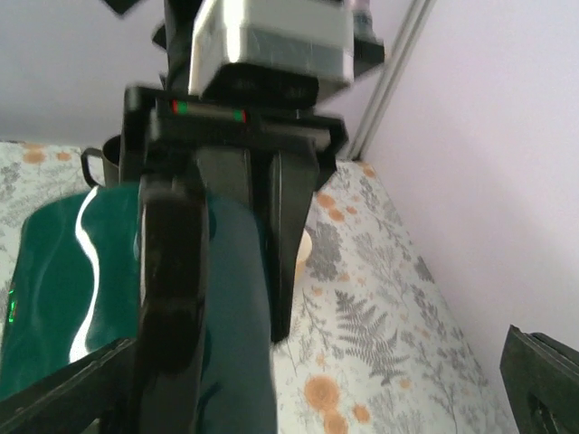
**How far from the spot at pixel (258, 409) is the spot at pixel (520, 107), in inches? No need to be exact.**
Best guess: 21 inches.

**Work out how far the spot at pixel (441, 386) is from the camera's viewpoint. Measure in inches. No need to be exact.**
It's 21 inches away.

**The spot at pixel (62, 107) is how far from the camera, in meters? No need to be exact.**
About 0.70 meters.

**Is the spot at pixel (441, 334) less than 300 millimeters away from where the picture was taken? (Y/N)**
N

